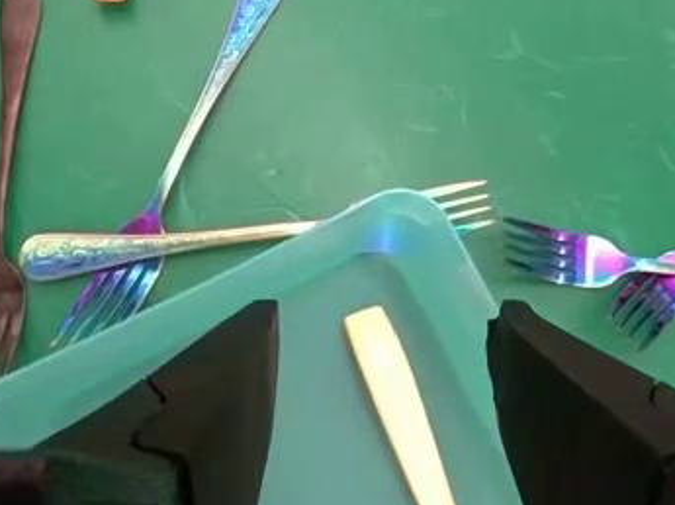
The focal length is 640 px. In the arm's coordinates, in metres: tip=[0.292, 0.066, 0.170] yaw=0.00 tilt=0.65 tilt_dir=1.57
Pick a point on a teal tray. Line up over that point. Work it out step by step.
Teal tray: at (319, 378)
Where the gripper would land: (345, 378)
Offset right in the image ≈ -0.011 m
Offset up in the image ≈ 0.000 m
Image right, in the arm's axes = (cos(yaw), sin(yaw)) = (cos(0.00), sin(0.00)) = (1.000, 0.000)
Image up, in the arm's axes = (-sin(yaw), cos(yaw)) = (0.000, 1.000)
Move = offset right × image right + offset up × image up = -0.011 × (1.000, 0.000) + 0.000 × (0.000, 1.000) = (-0.011, 0.000) m
Goal = tip + move = (0.292, 0.066) + (-0.011, 0.000) = (0.281, 0.066) m
Distance to move = √((-0.011)² + 0.000²) = 0.011 m
Lined up before the move (within 0.02 m)? 0.011 < 0.02, so yes
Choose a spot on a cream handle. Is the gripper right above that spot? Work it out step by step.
Cream handle: at (398, 404)
Where the gripper would land: (345, 378)
Offset right in the image ≈ 0.021 m
Offset up in the image ≈ -0.010 m
Image right, in the arm's axes = (cos(yaw), sin(yaw)) = (cos(0.00), sin(0.00)) = (1.000, 0.000)
Image up, in the arm's axes = (-sin(yaw), cos(yaw)) = (0.000, 1.000)
Move = offset right × image right + offset up × image up = 0.021 × (1.000, 0.000) + (-0.010) × (0.000, 1.000) = (0.021, -0.010) m
Goal = tip + move = (0.292, 0.066) + (0.021, -0.010) = (0.313, 0.056) m
Distance to move = √(0.021² + (-0.010)²) = 0.023 m
Lined up (within 0.02 m)? 0.023 ≥ 0.02, so no
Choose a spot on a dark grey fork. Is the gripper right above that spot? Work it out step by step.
Dark grey fork: at (4, 181)
Where the gripper would land: (345, 378)
Offset right in the image ≈ -0.154 m
Offset up in the image ≈ 0.087 m
Image right, in the arm's axes = (cos(yaw), sin(yaw)) = (cos(0.00), sin(0.00)) = (1.000, 0.000)
Image up, in the arm's axes = (-sin(yaw), cos(yaw)) = (0.000, 1.000)
Move = offset right × image right + offset up × image up = -0.154 × (1.000, 0.000) + 0.087 × (0.000, 1.000) = (-0.154, 0.087) m
Goal = tip + move = (0.292, 0.066) + (-0.154, 0.087) = (0.138, 0.153) m
Distance to move = √((-0.154)² + 0.087²) = 0.177 m
Lined up (within 0.02 m)? 0.177 ≥ 0.02, so no
